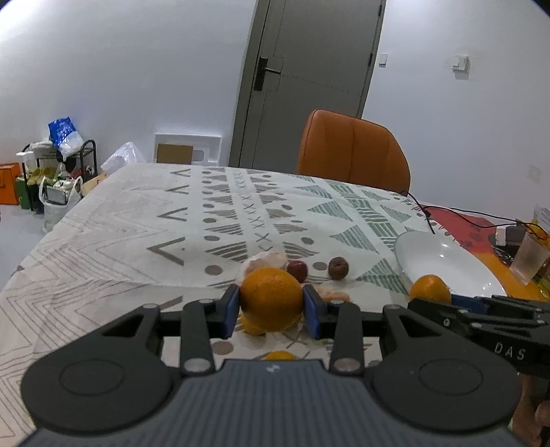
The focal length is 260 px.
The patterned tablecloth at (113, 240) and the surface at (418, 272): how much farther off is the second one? 58 millimeters
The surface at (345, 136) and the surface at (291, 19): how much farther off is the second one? 428 millimeters
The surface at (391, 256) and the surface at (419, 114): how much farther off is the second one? 773 millimeters
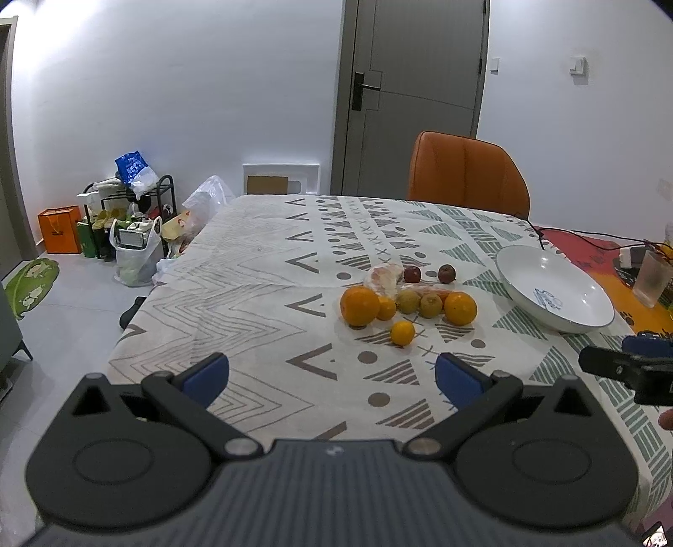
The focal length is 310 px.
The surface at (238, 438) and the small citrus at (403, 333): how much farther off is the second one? 235 millimeters
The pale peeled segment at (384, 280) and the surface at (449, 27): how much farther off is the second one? 944 millimeters
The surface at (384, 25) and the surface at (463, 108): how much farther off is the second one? 287 millimeters
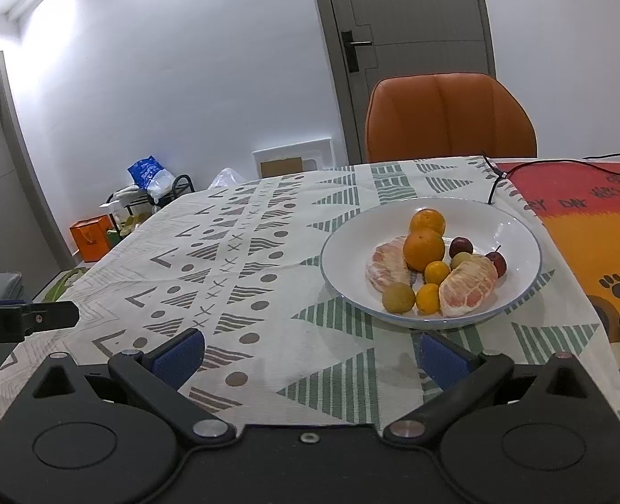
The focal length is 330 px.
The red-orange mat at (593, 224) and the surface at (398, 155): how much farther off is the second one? 470 millimeters
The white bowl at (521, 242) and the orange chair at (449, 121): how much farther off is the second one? 539 millimeters
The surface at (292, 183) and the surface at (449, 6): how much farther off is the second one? 662 millimeters
